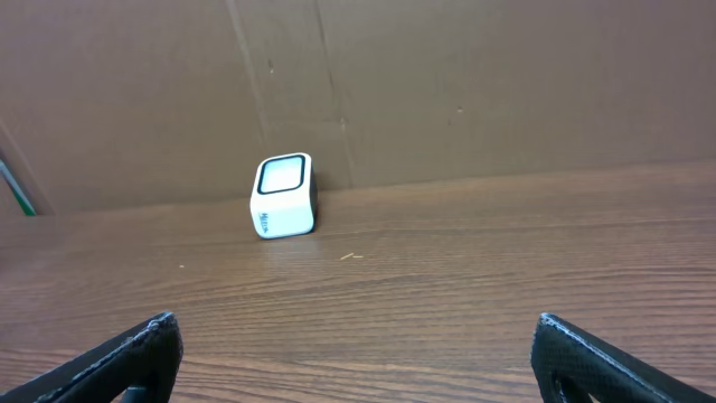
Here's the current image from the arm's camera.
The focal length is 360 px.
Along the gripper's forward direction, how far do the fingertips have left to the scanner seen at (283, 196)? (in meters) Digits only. 0.405
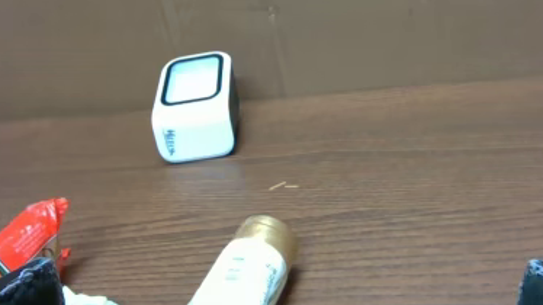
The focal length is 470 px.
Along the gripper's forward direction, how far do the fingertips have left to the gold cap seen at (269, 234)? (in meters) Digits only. 0.196
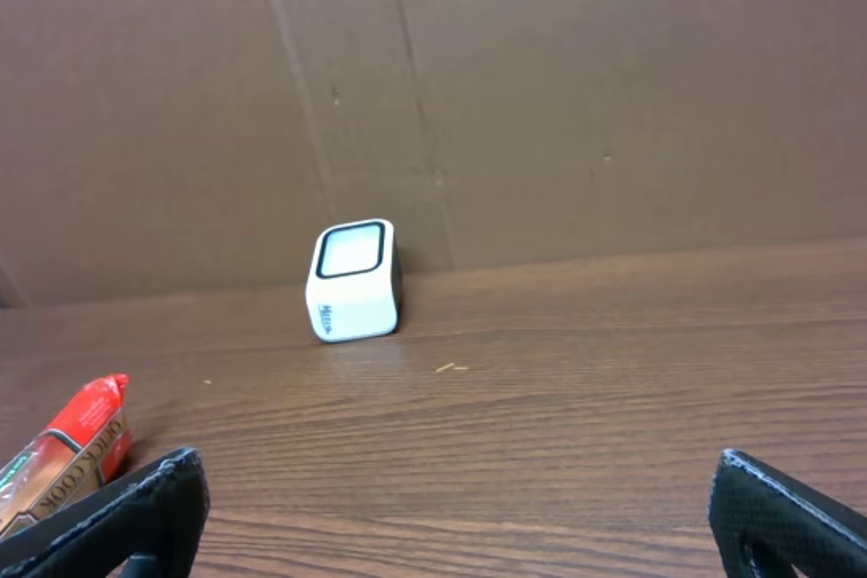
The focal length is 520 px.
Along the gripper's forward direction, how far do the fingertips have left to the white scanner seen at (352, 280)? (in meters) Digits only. 0.407
